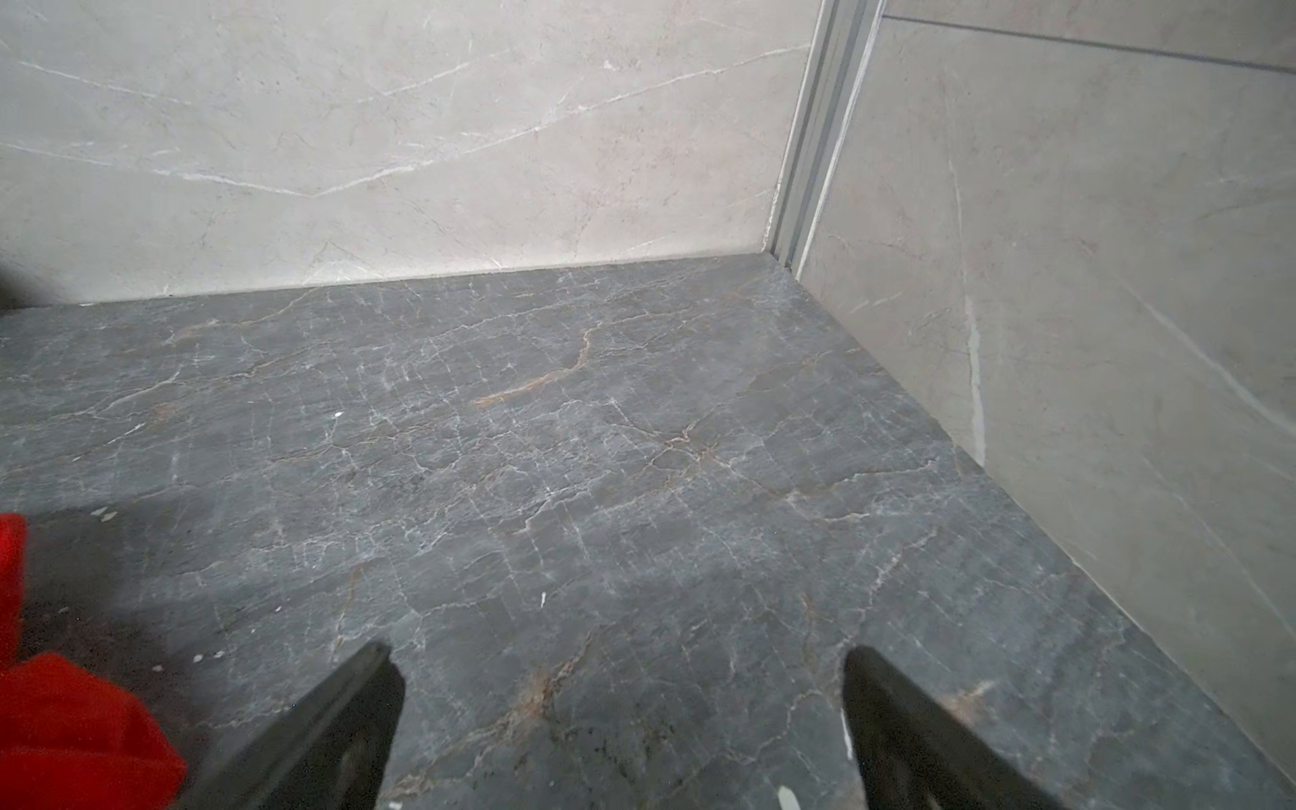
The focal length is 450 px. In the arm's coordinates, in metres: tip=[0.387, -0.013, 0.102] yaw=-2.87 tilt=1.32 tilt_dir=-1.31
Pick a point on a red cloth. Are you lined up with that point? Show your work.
Red cloth: pixel (88, 752)
Going straight down, the gripper lands at: (607, 783)
Error right in the image ≈ -0.148 m
Error up in the image ≈ 0.000 m
Image right, in the arm's axes = (cos(yaw), sin(yaw)) = (cos(-2.87), sin(-2.87)) = (-0.963, -0.268)
Image up, in the arm's axes = (-sin(yaw), cos(yaw)) = (0.268, -0.963)
Move = error right * image right + error up * image up = -0.148 * (-0.963, -0.268) + 0.000 * (0.268, -0.963) = (0.143, 0.040) m
New position = tip + move = (0.387, -0.013) + (0.143, 0.040) = (0.530, 0.027) m
Length of the move = sqrt(0.143^2 + 0.040^2) = 0.148 m
Lined up (within 0.02 m)? 0.148 >= 0.02, so no
